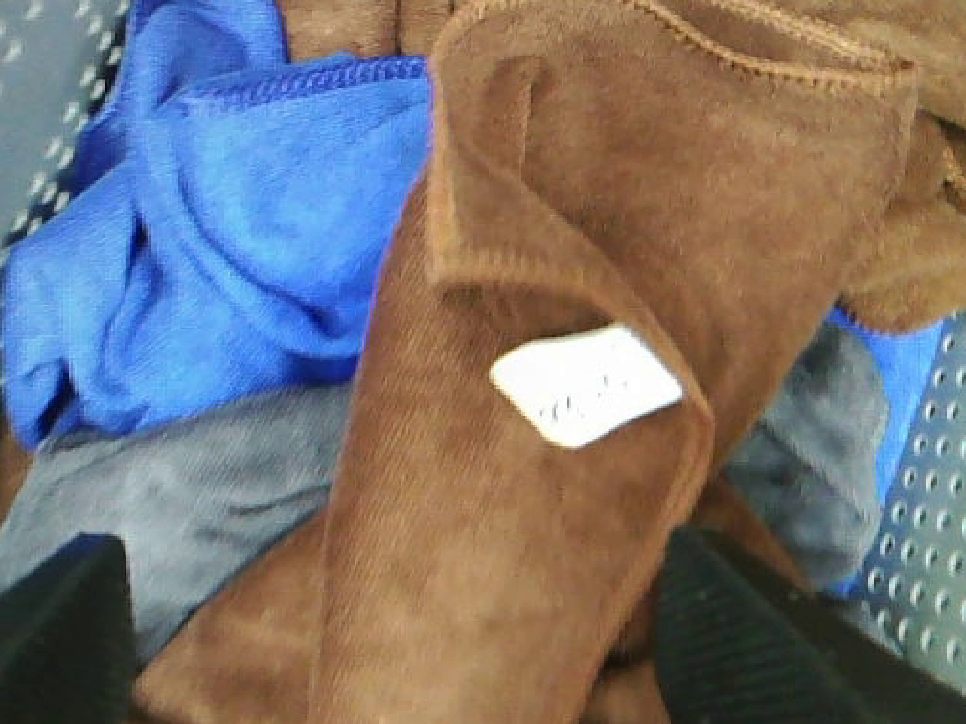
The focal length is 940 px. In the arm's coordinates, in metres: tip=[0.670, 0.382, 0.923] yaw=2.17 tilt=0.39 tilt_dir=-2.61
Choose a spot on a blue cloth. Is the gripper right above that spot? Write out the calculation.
Blue cloth: at (223, 238)
Where the gripper would land: (372, 505)
Offset right in the image ≈ -0.038 m
Offset up in the image ≈ 0.062 m
Image right, in the arm's axes = (cos(yaw), sin(yaw)) = (cos(2.17), sin(2.17)) = (-0.564, 0.826)
Image up, in the arm's axes = (-sin(yaw), cos(yaw)) = (-0.826, -0.564)
Move = offset right × image right + offset up × image up = -0.038 × (-0.564, 0.826) + 0.062 × (-0.826, -0.564) = (-0.030, -0.066) m
New position = tip + move = (0.670, 0.382) + (-0.030, -0.066) = (0.640, 0.316) m
Distance to move = √((-0.030)² + (-0.066)²) = 0.072 m
Lined up (within 0.02 m)? 0.072 ≥ 0.02, so no
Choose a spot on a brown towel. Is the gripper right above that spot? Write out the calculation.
Brown towel: at (587, 202)
Where the gripper would land: (372, 505)
Offset right in the image ≈ 0.052 m
Offset up in the image ≈ 0.072 m
Image right, in the arm's axes = (cos(yaw), sin(yaw)) = (cos(2.17), sin(2.17)) = (-0.564, 0.826)
Image up, in the arm's axes = (-sin(yaw), cos(yaw)) = (-0.826, -0.564)
Move = offset right × image right + offset up × image up = 0.052 × (-0.564, 0.826) + 0.072 × (-0.826, -0.564) = (-0.089, 0.002) m
New position = tip + move = (0.670, 0.382) + (-0.089, 0.002) = (0.581, 0.384) m
Distance to move = √((-0.089)² + 0.002²) = 0.089 m
Lined up (within 0.02 m)? 0.089 ≥ 0.02, so no
